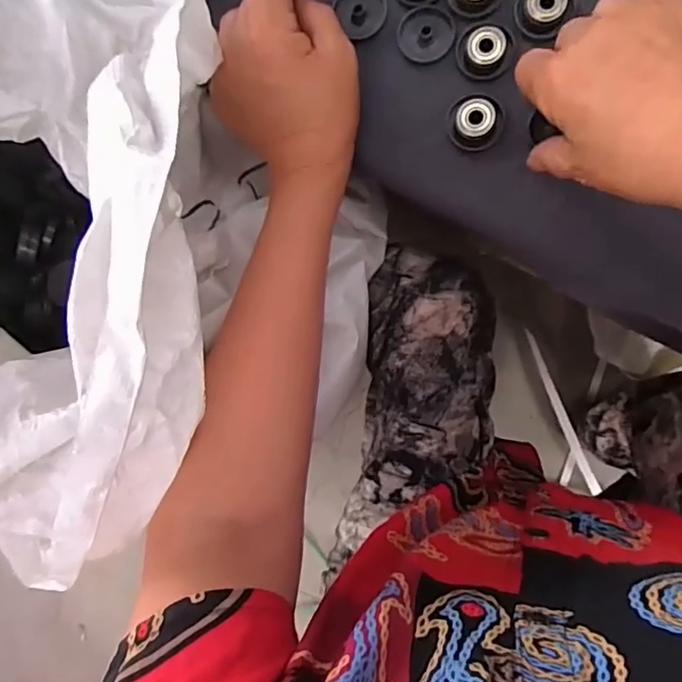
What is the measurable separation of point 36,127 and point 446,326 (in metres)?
0.283

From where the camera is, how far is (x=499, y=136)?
1.120ft

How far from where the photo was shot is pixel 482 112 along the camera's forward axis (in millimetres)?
335

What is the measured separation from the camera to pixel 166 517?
0.277m

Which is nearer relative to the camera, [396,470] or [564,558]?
[564,558]

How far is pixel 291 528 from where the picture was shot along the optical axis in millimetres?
304

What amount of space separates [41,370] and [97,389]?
9.2 cm

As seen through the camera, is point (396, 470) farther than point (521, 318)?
No

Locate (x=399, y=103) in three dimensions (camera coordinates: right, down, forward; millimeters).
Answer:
(35, -144, 346)

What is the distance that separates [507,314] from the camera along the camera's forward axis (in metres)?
0.788

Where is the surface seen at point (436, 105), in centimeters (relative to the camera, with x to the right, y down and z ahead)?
(5.7, -14.2, 34.6)

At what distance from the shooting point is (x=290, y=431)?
0.307 metres

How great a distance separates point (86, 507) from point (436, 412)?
0.830ft

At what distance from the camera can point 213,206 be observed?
39.8 cm

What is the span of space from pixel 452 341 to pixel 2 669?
91.7 cm

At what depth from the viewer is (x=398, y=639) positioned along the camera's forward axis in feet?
0.848

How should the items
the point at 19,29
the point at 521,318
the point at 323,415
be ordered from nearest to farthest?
the point at 19,29 → the point at 323,415 → the point at 521,318

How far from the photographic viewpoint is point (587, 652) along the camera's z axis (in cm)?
24.3

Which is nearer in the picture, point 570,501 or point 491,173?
point 491,173

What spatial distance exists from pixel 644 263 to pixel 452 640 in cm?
24.7

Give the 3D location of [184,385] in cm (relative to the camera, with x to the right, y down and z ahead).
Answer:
(-7.4, 2.1, 25.7)

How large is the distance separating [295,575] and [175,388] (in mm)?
132

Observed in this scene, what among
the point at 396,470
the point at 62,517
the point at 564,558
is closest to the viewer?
the point at 62,517
